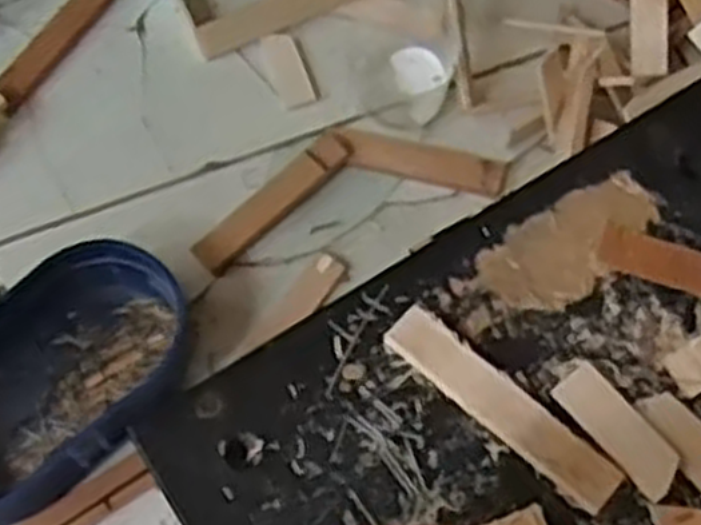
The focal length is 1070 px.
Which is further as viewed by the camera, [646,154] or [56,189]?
[56,189]

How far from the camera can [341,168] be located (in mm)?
571

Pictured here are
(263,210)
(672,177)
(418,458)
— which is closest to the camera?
(418,458)

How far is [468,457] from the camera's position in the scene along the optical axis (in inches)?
15.24

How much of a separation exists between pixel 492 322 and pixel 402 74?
226mm

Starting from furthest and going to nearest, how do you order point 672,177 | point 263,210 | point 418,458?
point 263,210 → point 672,177 → point 418,458

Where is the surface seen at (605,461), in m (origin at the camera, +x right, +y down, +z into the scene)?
(0.092, 0.071, 0.381)

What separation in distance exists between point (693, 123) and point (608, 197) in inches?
2.09

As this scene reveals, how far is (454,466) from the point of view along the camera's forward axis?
15.19 inches

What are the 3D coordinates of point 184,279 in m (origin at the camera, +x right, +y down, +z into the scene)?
(-0.086, 0.009, 0.554)

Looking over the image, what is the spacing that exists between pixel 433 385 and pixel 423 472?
0.03 meters

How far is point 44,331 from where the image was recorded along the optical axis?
0.54m

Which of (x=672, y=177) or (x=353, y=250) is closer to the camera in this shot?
(x=672, y=177)

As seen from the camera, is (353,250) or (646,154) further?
(353,250)

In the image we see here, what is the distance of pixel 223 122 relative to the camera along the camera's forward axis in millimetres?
590

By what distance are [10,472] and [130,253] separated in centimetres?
12.0

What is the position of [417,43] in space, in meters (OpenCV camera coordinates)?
(0.037, -0.121, 0.594)

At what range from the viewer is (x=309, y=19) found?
0.60m

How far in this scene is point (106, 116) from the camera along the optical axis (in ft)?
1.94

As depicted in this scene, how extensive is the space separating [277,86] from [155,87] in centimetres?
6.8

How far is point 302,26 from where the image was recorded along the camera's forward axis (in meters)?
0.60

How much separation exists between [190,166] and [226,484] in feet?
0.80

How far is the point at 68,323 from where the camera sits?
1.785 ft
